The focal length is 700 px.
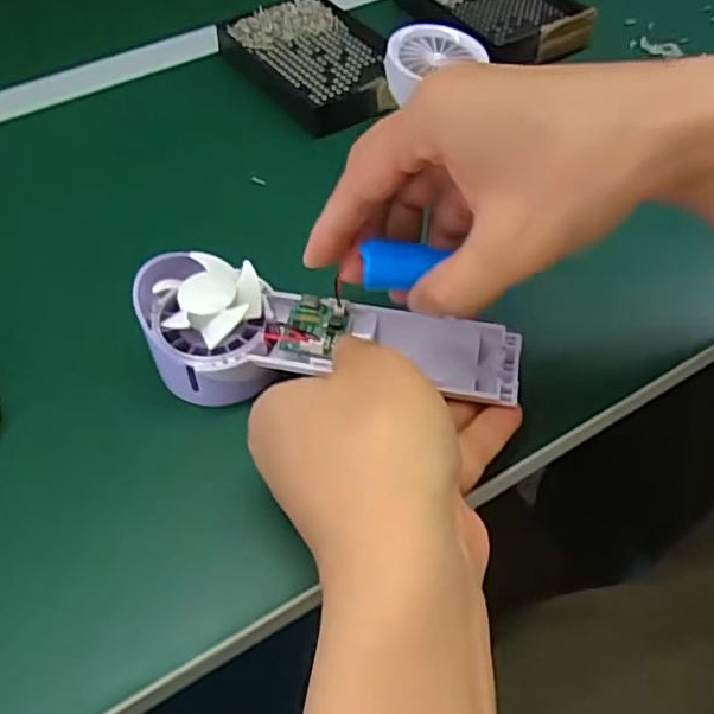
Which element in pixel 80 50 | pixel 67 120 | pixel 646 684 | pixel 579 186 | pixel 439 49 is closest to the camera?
pixel 579 186

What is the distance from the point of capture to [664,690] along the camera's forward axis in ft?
1.234

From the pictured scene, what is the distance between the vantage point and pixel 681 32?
54.0 centimetres

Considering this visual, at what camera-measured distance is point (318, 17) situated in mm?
523

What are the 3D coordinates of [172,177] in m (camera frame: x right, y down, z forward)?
(-0.137, -0.134, 0.510)

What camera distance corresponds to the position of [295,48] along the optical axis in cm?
50.5

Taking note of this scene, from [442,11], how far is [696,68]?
339 millimetres

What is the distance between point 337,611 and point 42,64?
2.313 ft

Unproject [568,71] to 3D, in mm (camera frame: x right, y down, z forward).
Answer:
(75, -101, 248)

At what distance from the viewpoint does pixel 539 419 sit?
1.062 ft

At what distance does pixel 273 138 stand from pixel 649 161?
1.035ft

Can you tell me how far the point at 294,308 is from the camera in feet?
1.079

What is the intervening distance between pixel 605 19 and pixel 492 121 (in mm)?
391

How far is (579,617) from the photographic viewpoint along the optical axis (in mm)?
408

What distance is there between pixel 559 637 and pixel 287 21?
0.455 m

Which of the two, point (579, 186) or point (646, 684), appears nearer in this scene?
point (579, 186)

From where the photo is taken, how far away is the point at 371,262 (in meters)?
0.300

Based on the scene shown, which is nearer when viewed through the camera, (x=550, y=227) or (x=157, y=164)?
(x=550, y=227)

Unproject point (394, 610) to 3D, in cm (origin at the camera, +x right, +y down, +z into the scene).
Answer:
(1.0, 6.7, 18.7)

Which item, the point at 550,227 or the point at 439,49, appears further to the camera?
the point at 439,49

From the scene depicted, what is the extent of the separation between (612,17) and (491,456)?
16.84 inches

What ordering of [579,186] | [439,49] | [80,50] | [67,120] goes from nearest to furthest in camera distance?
[579,186] → [439,49] → [67,120] → [80,50]

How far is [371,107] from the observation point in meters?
0.462
